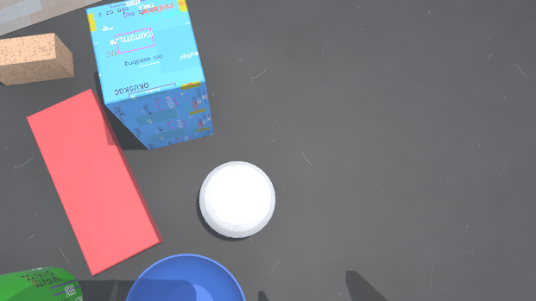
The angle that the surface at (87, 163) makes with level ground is 0°.
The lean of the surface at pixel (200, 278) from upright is 49°.
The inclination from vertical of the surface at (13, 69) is 0°.
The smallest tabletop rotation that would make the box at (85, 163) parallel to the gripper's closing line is 65°.
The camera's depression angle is 79°.
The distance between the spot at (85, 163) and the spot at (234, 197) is 12.3 cm.
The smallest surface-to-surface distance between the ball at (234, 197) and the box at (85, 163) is 3.8 cm.
